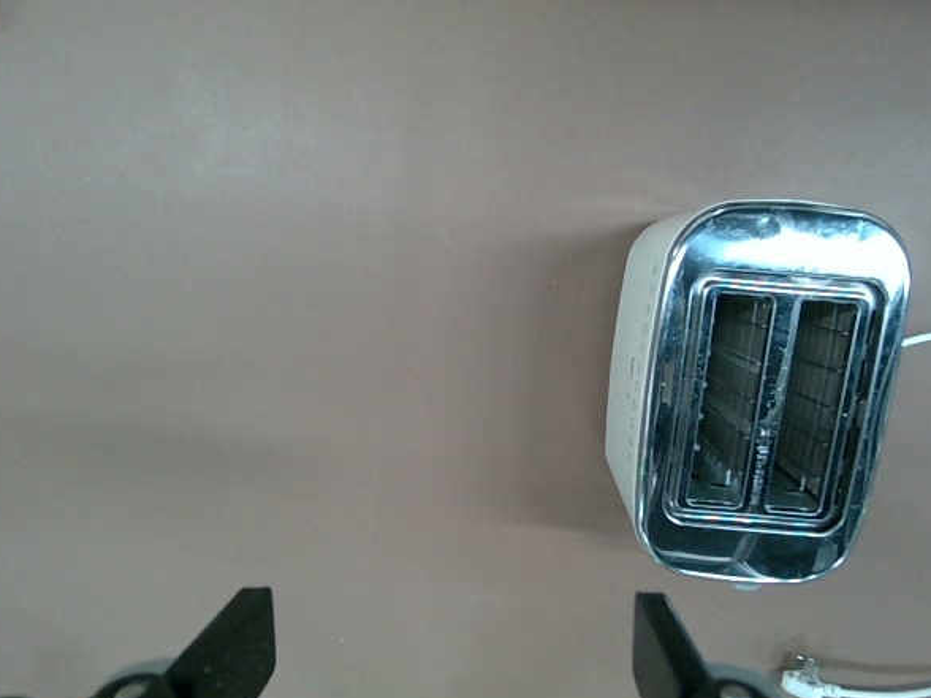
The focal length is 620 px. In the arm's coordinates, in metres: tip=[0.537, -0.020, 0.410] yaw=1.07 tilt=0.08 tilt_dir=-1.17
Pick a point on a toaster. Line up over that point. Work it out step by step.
Toaster: pixel (765, 307)
Going straight down, the gripper lands at: (504, 368)
Offset right in the image ~ 0.170 m
Offset up in the image ~ 0.064 m
Image right, in the arm's axes = (cos(yaw), sin(yaw)) = (cos(1.07), sin(1.07)) = (0.480, 0.877)
Image up, in the arm's axes = (-sin(yaw), cos(yaw)) = (-0.877, 0.480)
Move = offset right * image right + offset up * image up = 0.170 * (0.480, 0.877) + 0.064 * (-0.877, 0.480) = (0.025, 0.180) m
Goal = tip + move = (0.537, -0.020) + (0.025, 0.180) = (0.562, 0.160) m
Length of the move = sqrt(0.025**2 + 0.180**2) = 0.182 m
Lined up to begin with (within 0.02 m)? 0.182 >= 0.02, so no
